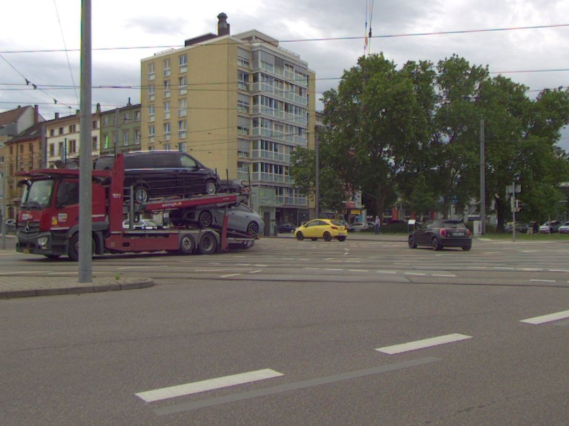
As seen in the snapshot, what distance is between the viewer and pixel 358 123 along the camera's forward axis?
60.5m

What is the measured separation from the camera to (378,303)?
27.8ft

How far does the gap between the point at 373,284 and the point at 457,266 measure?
4400 mm

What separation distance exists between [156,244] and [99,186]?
3161 mm

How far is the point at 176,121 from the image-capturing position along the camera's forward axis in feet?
226

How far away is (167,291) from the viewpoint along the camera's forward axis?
9038mm

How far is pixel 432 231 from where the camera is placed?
25738mm

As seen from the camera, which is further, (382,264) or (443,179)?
(443,179)

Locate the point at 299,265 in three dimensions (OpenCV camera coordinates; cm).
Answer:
(36, 128, 1378)

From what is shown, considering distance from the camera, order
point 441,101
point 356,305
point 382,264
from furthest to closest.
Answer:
point 441,101
point 382,264
point 356,305

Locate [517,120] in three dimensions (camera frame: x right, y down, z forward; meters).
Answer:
(29.27, -11.28, 71.44)

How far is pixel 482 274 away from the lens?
12.3 m

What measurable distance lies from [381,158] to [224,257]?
4642 centimetres

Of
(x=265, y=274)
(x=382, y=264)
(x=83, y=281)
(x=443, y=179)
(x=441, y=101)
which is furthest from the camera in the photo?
(x=443, y=179)

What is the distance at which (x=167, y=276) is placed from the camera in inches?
419

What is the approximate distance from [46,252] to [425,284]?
1231 cm

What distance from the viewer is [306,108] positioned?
7971cm

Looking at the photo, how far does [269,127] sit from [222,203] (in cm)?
4790

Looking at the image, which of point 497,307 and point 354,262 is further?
point 354,262

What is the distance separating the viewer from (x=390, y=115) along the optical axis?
193ft

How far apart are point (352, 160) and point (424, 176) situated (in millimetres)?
12925

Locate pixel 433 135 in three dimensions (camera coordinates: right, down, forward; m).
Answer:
(17.92, -9.08, 67.56)

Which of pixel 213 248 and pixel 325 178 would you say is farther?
pixel 325 178
